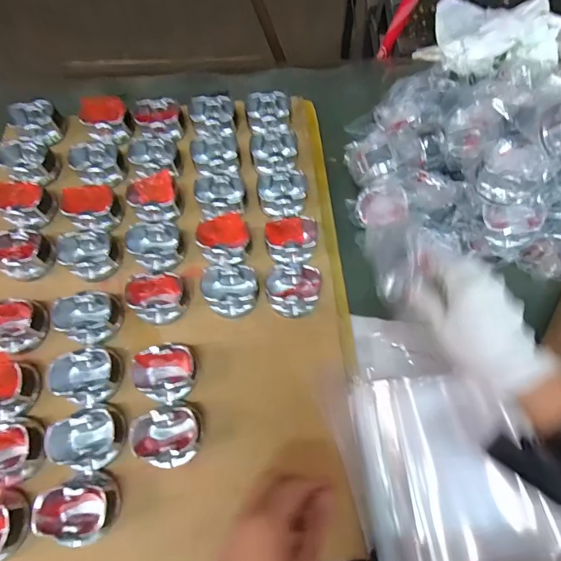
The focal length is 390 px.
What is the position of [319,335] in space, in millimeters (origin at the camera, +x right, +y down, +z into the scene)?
(52, 72, 511)

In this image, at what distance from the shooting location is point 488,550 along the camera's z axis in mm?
400

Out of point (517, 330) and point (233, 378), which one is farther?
point (233, 378)

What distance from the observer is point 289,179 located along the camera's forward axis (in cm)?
56.1

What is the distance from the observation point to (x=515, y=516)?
38.7 cm

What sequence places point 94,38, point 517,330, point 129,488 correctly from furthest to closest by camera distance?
point 94,38, point 129,488, point 517,330

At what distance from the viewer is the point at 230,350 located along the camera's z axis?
1.678 ft

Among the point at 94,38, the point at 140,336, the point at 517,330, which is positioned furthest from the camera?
the point at 94,38

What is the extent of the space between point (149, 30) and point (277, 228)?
1.97m

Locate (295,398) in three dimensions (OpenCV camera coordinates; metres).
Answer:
(0.020, 0.151, 0.495)

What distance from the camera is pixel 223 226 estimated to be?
1.745 feet

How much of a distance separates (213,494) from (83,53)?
7.147ft

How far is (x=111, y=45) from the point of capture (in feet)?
6.48

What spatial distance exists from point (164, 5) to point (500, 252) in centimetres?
213.0

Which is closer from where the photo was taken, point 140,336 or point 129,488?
point 129,488

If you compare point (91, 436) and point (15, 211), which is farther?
point (15, 211)

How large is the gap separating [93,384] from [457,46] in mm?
748

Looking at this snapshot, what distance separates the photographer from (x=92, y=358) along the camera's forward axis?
0.47 meters

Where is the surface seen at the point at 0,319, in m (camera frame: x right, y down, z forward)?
(-0.363, 0.051, 0.519)

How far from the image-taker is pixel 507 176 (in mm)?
449

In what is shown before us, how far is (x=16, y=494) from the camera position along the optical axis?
0.43m

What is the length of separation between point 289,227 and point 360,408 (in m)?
0.25

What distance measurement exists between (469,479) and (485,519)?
0.136 feet
